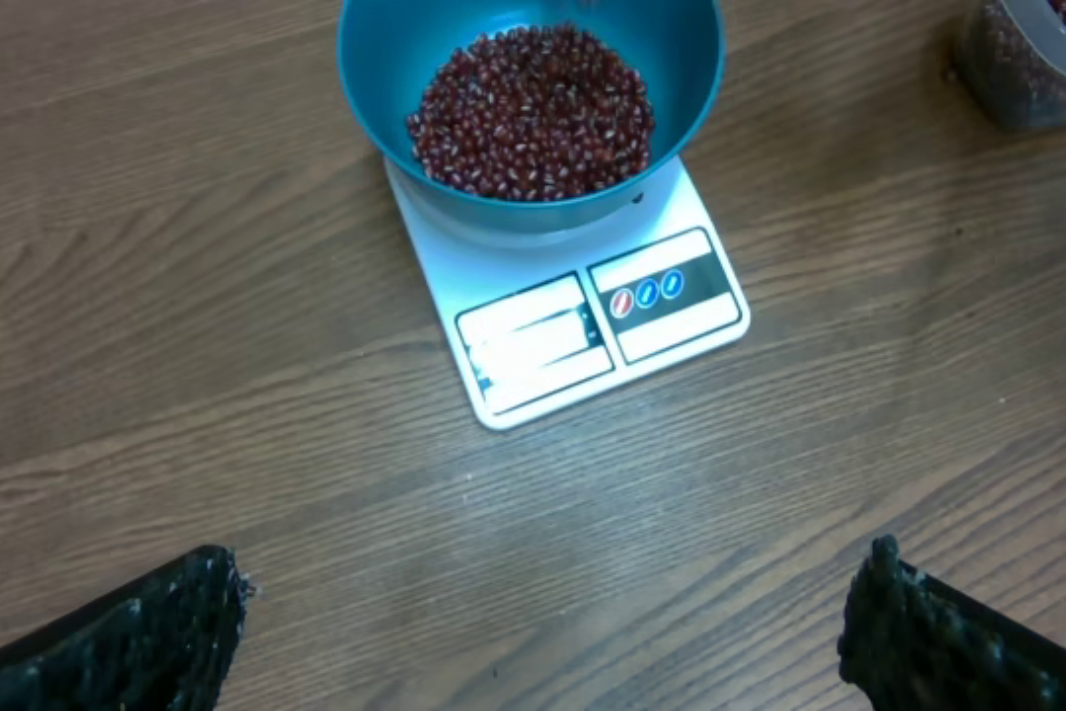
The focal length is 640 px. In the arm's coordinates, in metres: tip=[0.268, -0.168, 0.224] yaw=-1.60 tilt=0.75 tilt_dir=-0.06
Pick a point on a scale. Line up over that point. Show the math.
Scale: at (581, 307)
Spot straight below the gripper: (536, 559)
Error right in the image ≈ 0.020 m
Error up in the image ≈ 0.125 m
Image right, in the arm's axes = (cos(yaw), sin(yaw)) = (cos(-1.60), sin(-1.60)) = (-0.029, -1.000)
Image up, in the arm's axes = (-sin(yaw), cos(yaw)) = (1.000, -0.029)
Move = error right × image right + error up × image up = 0.020 × (-0.029, -1.000) + 0.125 × (1.000, -0.029) = (0.124, -0.024) m
Target = tip + move = (0.268, -0.168) + (0.124, -0.024) = (0.392, -0.192) m
Distance to move = √(0.124² + (-0.024)²) = 0.126 m
Already lined up (within 0.02 m)? 0.126 ≥ 0.02, so no
